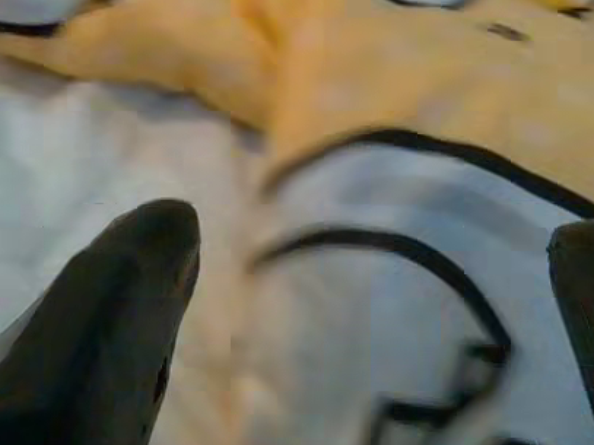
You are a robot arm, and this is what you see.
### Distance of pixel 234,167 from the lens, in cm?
22.0 cm

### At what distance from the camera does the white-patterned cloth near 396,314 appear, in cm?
16.4 cm

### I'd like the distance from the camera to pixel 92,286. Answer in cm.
7.2 cm

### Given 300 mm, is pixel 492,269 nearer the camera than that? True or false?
true

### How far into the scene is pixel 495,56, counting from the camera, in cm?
21.0 cm

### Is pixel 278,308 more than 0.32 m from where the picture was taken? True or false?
false

